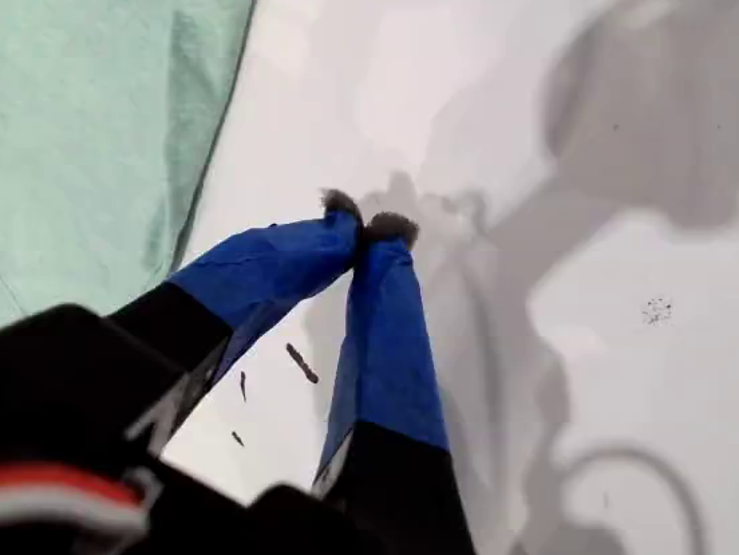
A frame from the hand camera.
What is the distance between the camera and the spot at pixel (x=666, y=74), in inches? about 4.6 inches
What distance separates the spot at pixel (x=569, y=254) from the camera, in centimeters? about 13.8 centimeters
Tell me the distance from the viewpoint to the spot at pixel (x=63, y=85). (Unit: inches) about 8.8 inches
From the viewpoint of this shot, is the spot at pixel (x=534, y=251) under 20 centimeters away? yes
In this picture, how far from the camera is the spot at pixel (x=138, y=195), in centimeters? about 21.8 centimeters
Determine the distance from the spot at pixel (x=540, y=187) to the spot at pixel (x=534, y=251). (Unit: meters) about 0.014 meters
